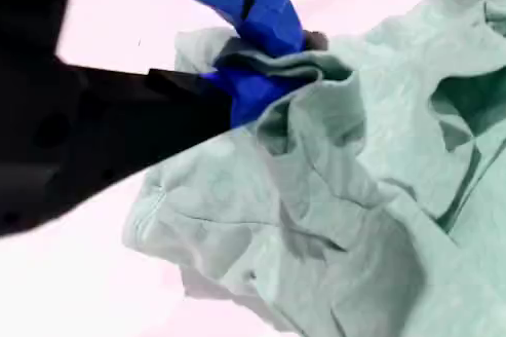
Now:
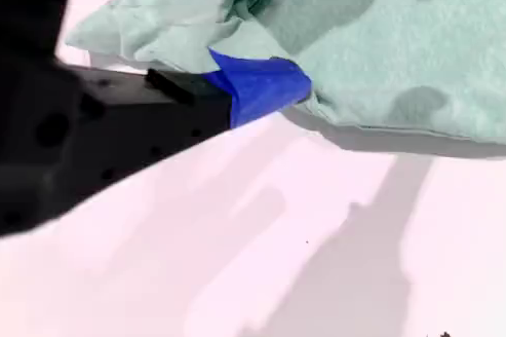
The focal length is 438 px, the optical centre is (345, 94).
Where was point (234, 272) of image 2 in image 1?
out of view
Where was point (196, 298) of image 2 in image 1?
out of view
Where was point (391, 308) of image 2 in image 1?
out of view
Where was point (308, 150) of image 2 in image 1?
out of view
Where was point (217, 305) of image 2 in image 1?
out of view
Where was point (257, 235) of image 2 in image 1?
out of view
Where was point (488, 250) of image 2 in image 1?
out of view
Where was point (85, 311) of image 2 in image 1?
out of view
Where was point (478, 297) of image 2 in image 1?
out of view
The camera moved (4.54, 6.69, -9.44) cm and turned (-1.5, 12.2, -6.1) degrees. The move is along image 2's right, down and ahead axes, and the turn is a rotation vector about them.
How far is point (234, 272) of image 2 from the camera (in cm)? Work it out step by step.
Same point in image 1: out of view, so can't triangulate
Depth by eye ≈ 15.8 cm
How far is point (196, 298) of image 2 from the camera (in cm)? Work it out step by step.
Same point in image 1: out of view, so can't triangulate
Depth by eye ≈ 16.0 cm
